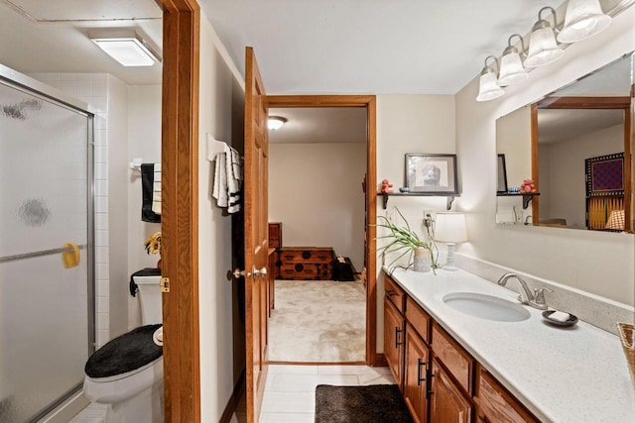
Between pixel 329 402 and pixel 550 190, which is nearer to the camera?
pixel 550 190

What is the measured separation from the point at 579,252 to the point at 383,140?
145 cm

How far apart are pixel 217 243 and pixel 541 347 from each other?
59.3 inches

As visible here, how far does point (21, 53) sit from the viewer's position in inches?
68.8

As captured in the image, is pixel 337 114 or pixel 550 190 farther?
pixel 337 114

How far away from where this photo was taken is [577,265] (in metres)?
1.22

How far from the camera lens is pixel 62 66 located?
1.94 m

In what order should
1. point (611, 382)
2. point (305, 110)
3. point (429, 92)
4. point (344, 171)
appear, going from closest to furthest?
point (611, 382), point (429, 92), point (305, 110), point (344, 171)

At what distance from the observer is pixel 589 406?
657 millimetres

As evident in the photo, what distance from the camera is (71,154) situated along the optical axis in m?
2.00

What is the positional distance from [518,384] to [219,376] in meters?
1.48

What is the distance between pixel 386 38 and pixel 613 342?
1661 millimetres

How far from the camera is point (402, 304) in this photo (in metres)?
1.77

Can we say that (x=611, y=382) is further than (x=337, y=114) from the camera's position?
No

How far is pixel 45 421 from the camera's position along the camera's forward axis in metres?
1.69

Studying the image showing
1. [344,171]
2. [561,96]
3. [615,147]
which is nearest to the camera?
[615,147]

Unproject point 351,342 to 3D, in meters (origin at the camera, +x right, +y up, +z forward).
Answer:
(0.33, -1.24, 2.64)

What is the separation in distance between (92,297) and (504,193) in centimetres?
294

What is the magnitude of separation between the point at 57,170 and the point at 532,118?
2.98m

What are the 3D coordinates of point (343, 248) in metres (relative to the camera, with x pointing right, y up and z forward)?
(0.49, -0.69, 5.23)

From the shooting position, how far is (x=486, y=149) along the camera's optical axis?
6.16ft

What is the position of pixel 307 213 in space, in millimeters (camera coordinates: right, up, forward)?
(-197, -37, 5242)

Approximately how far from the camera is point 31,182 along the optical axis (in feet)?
5.88
